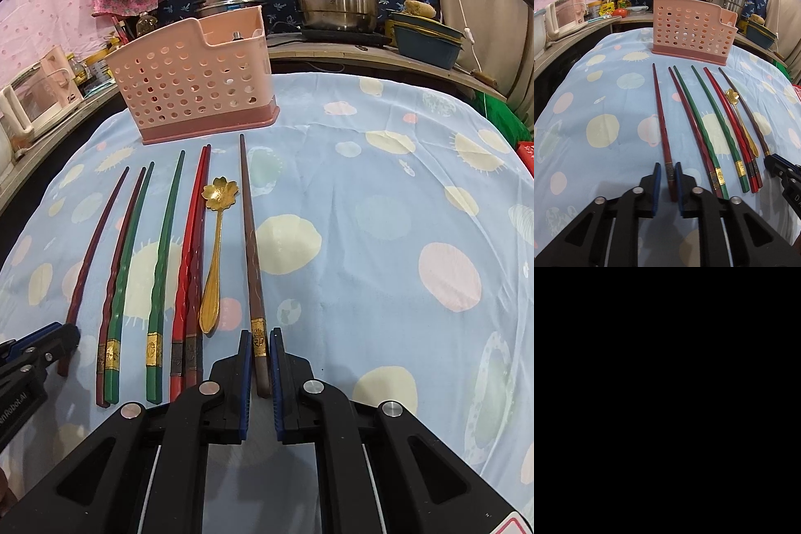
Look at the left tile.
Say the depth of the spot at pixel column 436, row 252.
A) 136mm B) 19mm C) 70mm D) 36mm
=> A
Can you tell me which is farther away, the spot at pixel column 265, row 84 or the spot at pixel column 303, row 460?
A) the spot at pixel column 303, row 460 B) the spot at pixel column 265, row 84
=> B
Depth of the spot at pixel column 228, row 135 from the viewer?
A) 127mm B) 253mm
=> B
